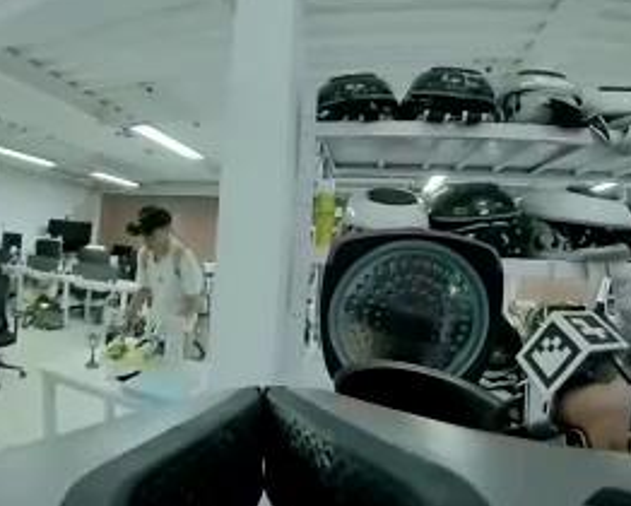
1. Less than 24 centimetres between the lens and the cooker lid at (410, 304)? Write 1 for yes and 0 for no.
0
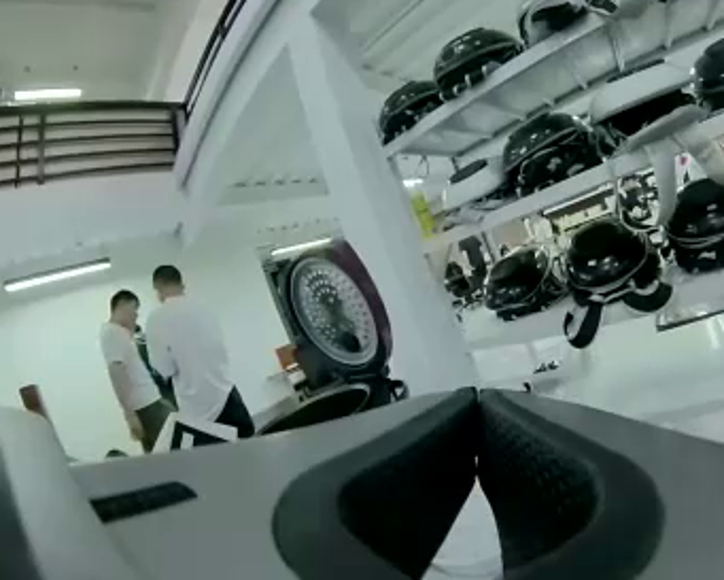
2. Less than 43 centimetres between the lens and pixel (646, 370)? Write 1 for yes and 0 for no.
0
